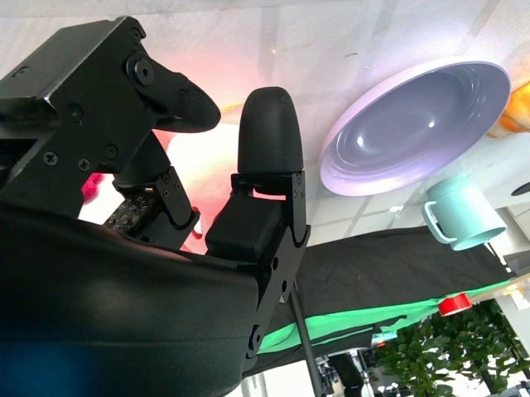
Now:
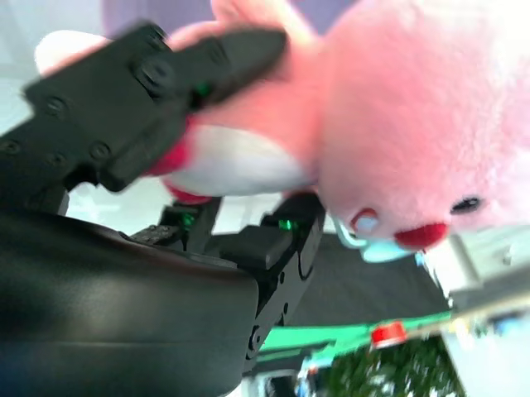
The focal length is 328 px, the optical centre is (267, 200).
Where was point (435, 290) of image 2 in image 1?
[493, 261]
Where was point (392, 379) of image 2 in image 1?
[447, 347]
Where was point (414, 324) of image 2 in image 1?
[477, 293]
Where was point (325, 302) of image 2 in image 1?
[396, 283]
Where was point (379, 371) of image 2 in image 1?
[434, 342]
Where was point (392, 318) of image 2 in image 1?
[458, 291]
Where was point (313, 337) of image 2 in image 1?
[386, 315]
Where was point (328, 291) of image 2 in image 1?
[397, 274]
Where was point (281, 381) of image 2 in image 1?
[341, 360]
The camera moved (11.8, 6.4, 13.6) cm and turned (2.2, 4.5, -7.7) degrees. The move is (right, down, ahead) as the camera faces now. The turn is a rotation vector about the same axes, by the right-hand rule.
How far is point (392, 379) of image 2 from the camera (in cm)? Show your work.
In image 1: (447, 347)
Lens distortion: small
Corrected for the turn = (447, 347) rotated by (-2.2, -4.5, 7.7) degrees = (397, 378)
Parallax in x = 397 - 392 = 5 px, too small to triangulate
Depth: about 364.9 cm
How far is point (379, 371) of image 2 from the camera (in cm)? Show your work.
In image 1: (434, 342)
Lens distortion: small
Corrected for the turn = (434, 342) rotated by (-2.2, -4.5, 7.7) degrees = (385, 371)
Parallax in x = 385 - 379 = 6 px, too small to triangulate
Depth: about 366.2 cm
